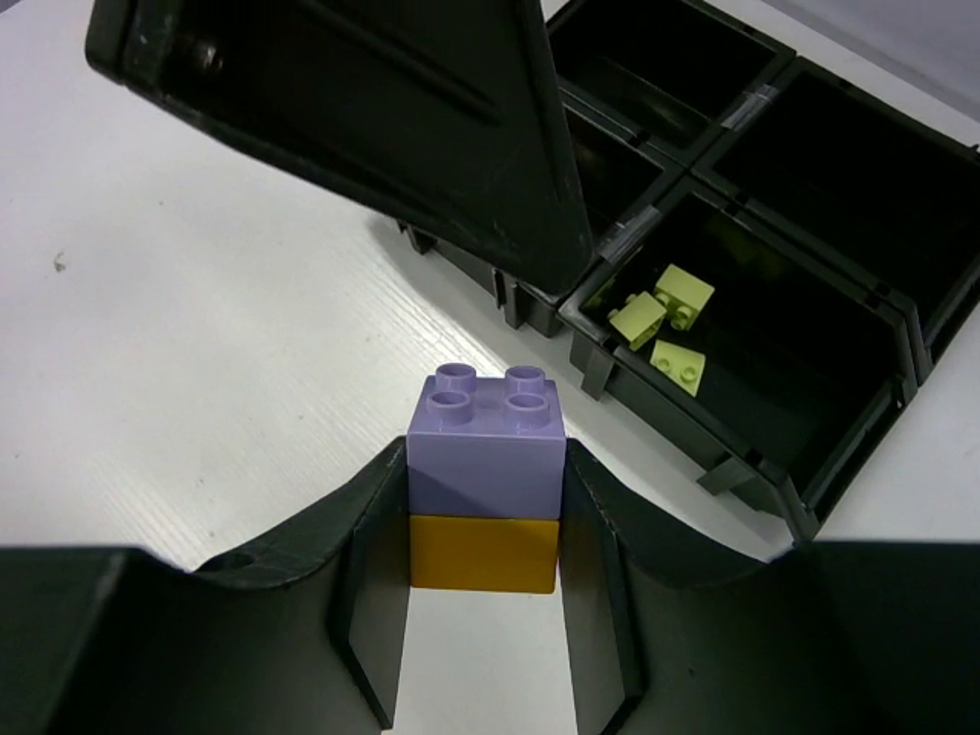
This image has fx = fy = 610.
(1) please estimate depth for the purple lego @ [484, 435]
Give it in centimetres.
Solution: 11.8 centimetres
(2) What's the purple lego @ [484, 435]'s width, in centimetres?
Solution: 3.1 centimetres
